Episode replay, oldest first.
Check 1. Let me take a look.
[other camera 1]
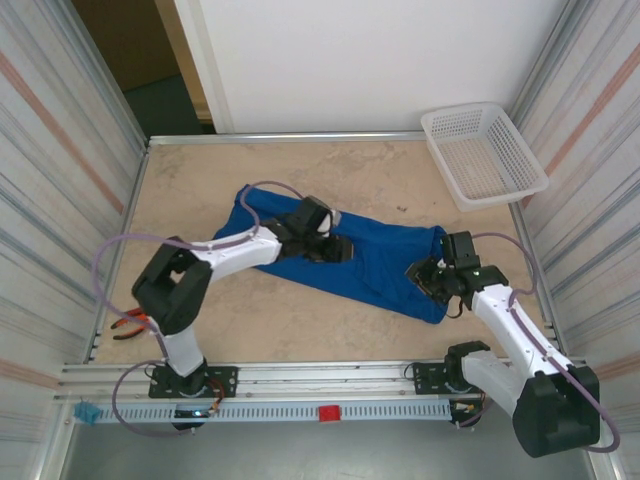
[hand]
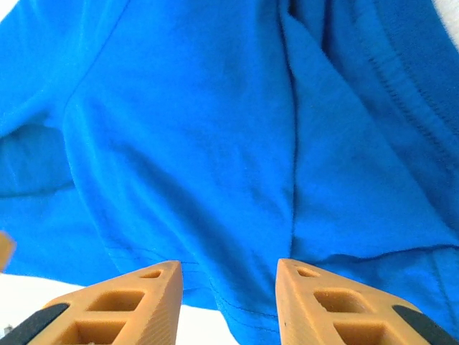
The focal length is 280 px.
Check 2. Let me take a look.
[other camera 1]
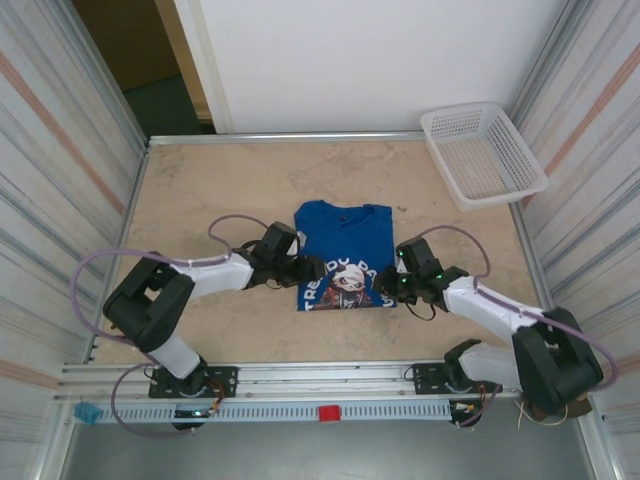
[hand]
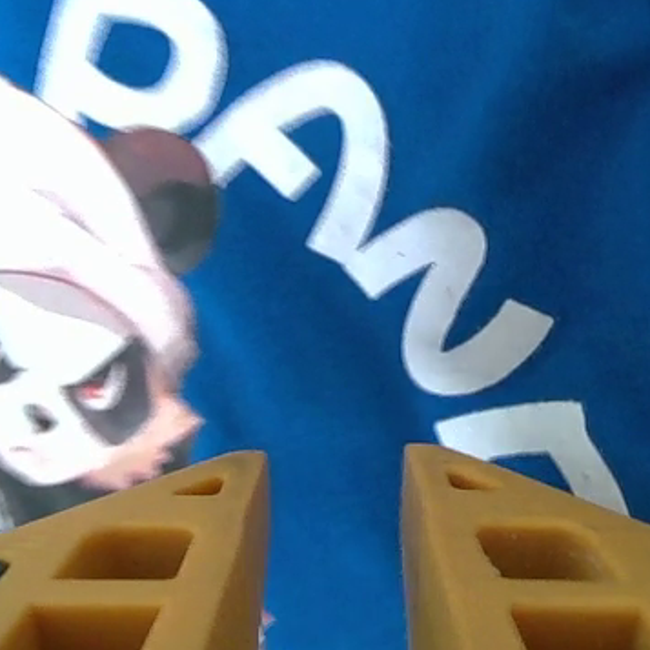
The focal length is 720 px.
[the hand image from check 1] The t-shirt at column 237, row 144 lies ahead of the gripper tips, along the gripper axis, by 6.5 cm.
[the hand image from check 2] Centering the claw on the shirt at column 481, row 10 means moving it 1.9 cm to the right and 5.4 cm up.
